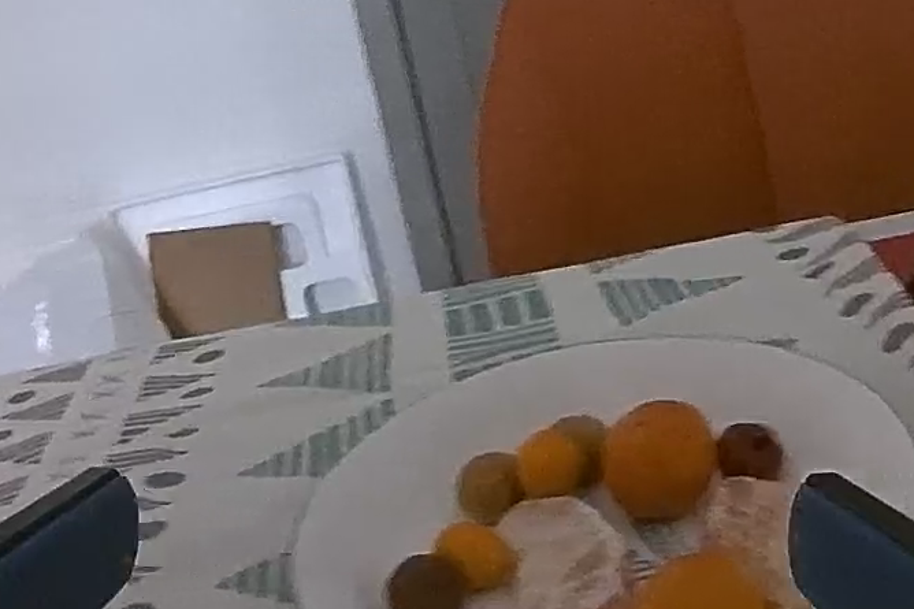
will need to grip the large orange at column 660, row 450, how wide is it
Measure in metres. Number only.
0.039

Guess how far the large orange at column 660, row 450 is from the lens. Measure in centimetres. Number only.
34.4

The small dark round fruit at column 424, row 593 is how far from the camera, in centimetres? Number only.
32.1

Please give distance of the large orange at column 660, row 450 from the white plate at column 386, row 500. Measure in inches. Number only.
4.0

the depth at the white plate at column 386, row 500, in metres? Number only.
0.369

